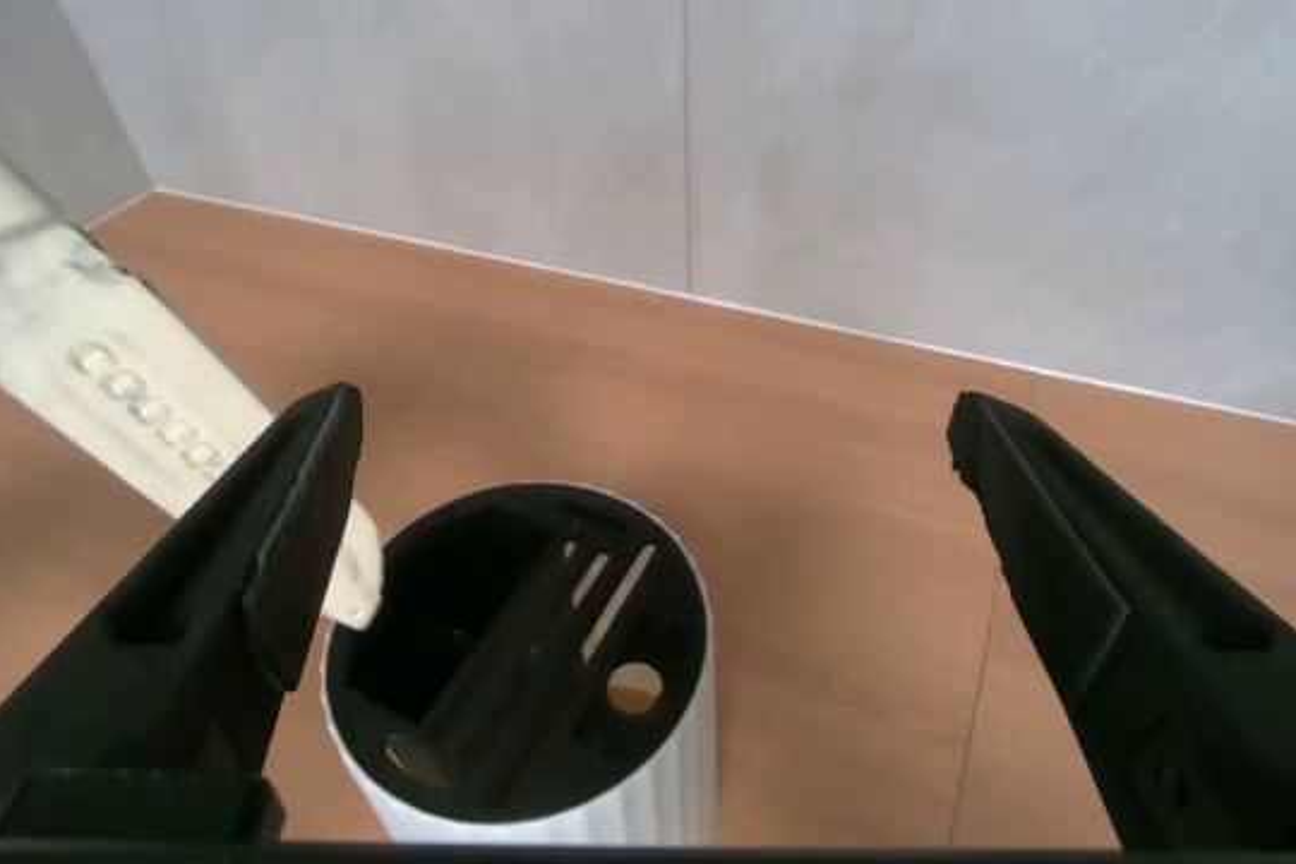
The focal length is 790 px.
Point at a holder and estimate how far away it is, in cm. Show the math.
Pixel: (524, 661)
Edge pixels: (325, 663), (711, 663)
Size in the image = 711 - 325 = 386 px
Physical size: about 14.1 cm
Distance from the camera = focal length * physical size / size in the image = 790 * 14.1 / 386 = 28.9 cm
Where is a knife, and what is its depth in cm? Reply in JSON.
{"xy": [104, 361], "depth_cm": 19.9}
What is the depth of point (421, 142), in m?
0.82
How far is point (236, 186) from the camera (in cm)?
101.4
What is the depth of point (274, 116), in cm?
89.3
